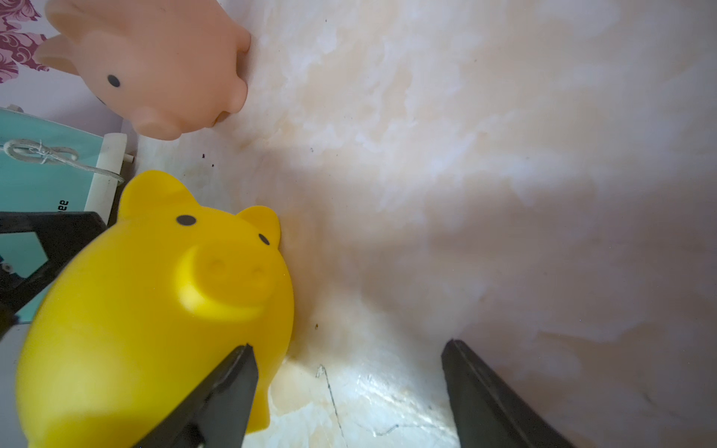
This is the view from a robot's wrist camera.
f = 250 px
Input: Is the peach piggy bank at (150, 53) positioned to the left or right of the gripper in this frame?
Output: Should be left.
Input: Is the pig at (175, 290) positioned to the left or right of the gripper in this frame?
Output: Should be left.
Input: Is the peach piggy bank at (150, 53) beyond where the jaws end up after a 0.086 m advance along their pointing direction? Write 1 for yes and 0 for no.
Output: 1
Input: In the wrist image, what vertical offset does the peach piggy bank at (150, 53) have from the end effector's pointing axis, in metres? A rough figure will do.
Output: Moving 0.10 m up aligns it.
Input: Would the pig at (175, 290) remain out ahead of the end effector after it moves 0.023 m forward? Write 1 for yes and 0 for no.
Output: 0
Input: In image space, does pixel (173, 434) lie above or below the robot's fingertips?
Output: Pixel (173, 434) appears below the robot's fingertips in the picture.
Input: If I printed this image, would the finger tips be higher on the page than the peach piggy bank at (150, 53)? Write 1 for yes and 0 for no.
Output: 0.
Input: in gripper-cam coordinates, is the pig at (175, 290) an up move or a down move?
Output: In the picture, up.
